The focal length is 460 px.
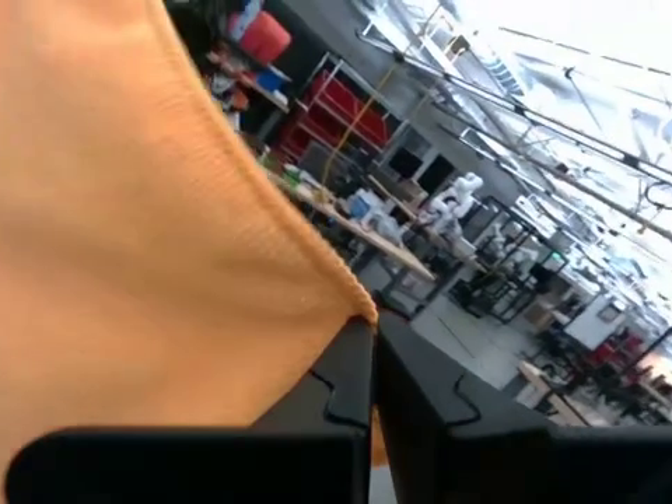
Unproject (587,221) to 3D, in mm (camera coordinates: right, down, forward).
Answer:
(2681, -320, 4878)

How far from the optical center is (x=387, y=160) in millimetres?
4913

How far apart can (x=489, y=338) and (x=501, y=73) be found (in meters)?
2.848

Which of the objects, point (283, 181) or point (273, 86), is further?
point (273, 86)

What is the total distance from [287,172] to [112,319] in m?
2.613

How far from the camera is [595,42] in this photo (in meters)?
3.909

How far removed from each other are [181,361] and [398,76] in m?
5.275

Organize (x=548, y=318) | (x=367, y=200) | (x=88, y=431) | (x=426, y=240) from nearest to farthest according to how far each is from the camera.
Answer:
(x=88, y=431) → (x=367, y=200) → (x=426, y=240) → (x=548, y=318)

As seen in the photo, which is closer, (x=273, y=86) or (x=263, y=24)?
(x=263, y=24)

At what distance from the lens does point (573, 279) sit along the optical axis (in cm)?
492.3

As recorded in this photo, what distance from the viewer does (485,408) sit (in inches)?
2.46

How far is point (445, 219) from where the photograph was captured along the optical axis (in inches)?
152.63

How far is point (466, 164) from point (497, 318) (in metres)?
1.765

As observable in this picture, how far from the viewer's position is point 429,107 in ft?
16.602

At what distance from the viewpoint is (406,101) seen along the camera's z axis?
503.3 centimetres

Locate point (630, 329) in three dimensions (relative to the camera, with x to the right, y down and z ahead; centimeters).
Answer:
(286.8, 75.8, 443.8)

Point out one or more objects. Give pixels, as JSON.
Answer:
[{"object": "orange towel", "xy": [59, 223]}]

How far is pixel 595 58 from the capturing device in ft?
13.200
